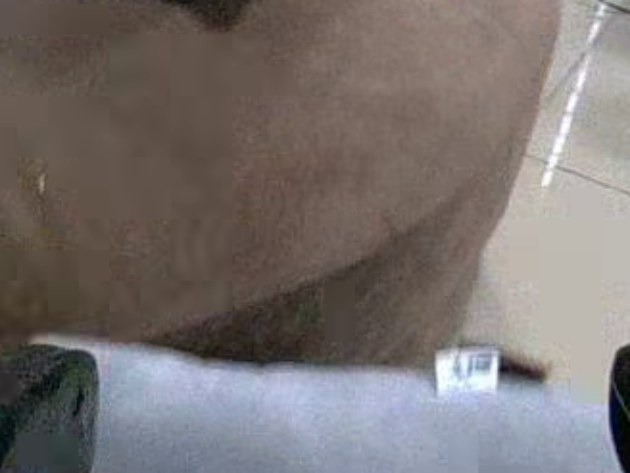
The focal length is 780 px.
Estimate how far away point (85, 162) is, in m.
0.395
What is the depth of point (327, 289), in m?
0.426
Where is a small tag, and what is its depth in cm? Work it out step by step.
Pixel: (467, 370)
Edge pixels: (436, 372), (498, 372)
Apparent size = 498 - 436 = 62 px
Actual size ≈ 2.9 cm
Depth = focal length * actual size / apparent size = 780 * 2.9 / 62 = 36.5 cm
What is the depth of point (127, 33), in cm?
44.8
